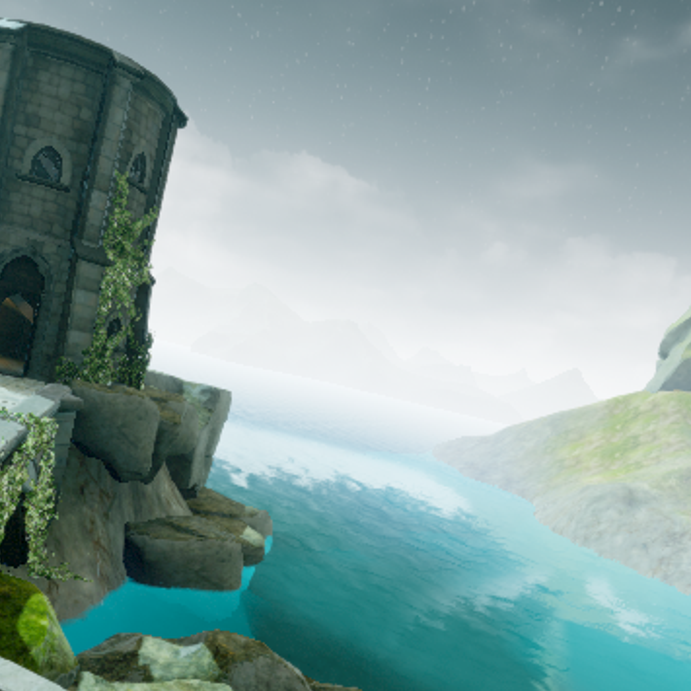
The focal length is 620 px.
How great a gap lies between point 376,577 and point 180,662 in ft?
102

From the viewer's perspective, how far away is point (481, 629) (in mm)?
34460

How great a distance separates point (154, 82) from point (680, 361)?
196ft

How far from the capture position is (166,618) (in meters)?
17.6

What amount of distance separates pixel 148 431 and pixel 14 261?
638 cm

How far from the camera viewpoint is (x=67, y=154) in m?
17.8

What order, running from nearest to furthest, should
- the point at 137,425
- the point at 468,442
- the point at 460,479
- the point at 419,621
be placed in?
the point at 137,425 < the point at 419,621 < the point at 460,479 < the point at 468,442

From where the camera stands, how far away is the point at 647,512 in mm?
41137

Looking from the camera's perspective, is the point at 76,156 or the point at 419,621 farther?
the point at 419,621

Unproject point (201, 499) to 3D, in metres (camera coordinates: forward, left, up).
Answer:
(23.79, 5.82, -6.16)

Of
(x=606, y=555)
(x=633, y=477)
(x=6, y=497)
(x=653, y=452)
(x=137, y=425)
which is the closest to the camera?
(x=6, y=497)

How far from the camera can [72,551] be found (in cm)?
1517

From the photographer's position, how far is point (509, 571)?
41.2 metres

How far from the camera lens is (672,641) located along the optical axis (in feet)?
103

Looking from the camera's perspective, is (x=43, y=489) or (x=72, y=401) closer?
(x=43, y=489)

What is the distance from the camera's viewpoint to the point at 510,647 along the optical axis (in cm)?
3160

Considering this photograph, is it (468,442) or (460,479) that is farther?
(468,442)

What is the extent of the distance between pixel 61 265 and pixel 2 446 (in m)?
10.6

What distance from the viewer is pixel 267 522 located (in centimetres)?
2507

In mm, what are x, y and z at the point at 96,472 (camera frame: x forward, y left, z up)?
(17244, 7410, -3749)

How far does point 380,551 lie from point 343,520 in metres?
10.9

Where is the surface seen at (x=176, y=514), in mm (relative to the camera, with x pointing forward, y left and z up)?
(20240, 5852, -5820)

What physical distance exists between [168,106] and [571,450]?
52118mm
